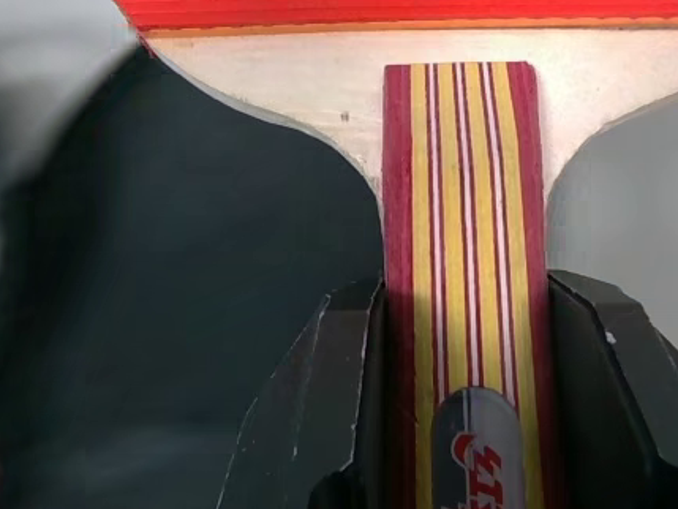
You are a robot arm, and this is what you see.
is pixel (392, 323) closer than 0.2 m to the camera Yes.
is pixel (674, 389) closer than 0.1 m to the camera Yes.
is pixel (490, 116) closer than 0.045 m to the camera No.
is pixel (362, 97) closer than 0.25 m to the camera Yes.
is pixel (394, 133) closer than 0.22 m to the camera Yes.
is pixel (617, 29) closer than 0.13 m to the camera Yes.
